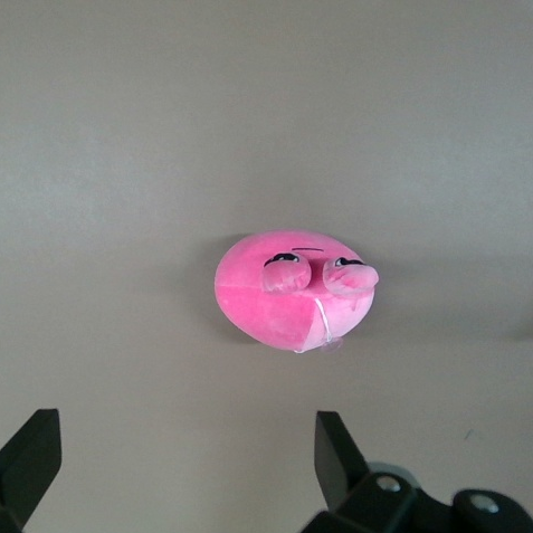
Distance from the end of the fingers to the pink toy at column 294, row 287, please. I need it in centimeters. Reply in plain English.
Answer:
From the end effector fingertips to the pink toy at column 294, row 287 it is 28.1 cm.
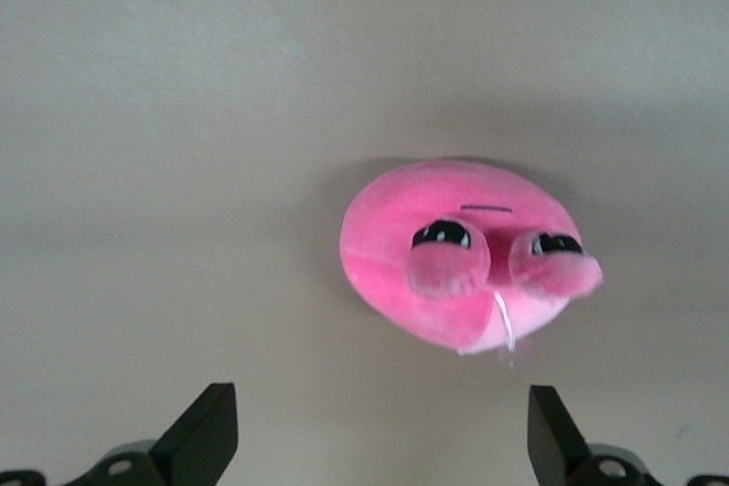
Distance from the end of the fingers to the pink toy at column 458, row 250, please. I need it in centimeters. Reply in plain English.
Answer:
From the end effector fingertips to the pink toy at column 458, row 250 it is 12.9 cm.
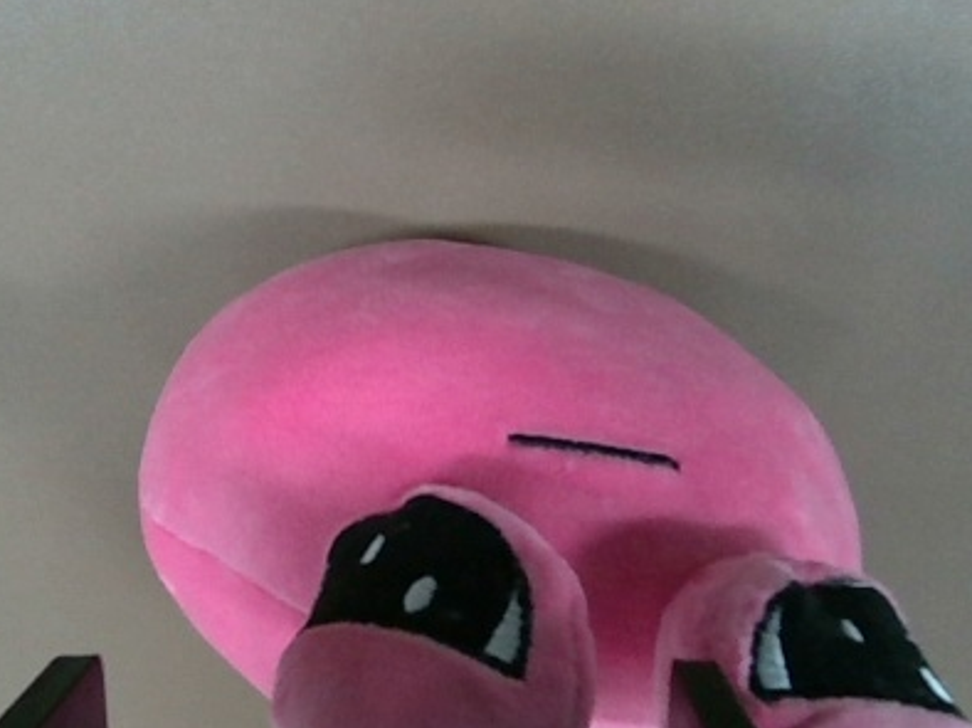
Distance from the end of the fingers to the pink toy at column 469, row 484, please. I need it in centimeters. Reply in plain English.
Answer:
From the end effector fingertips to the pink toy at column 469, row 484 it is 4.5 cm.
